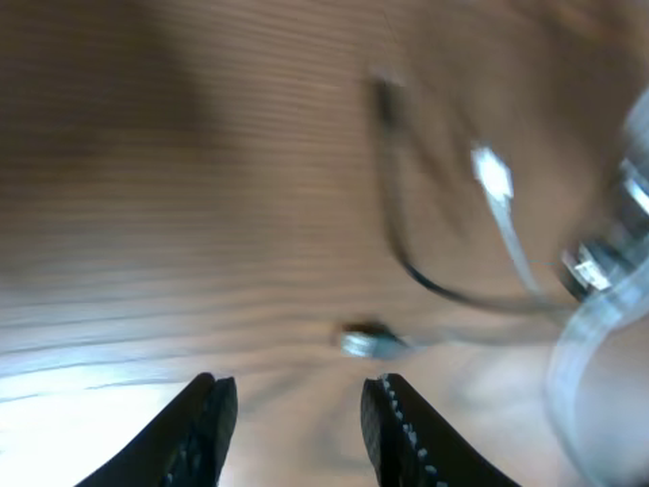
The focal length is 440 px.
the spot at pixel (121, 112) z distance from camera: 151 mm
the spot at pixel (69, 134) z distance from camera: 143 mm
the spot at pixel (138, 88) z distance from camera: 154 mm
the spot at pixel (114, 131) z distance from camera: 151 mm
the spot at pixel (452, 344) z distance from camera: 262 mm
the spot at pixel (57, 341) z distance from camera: 146 mm
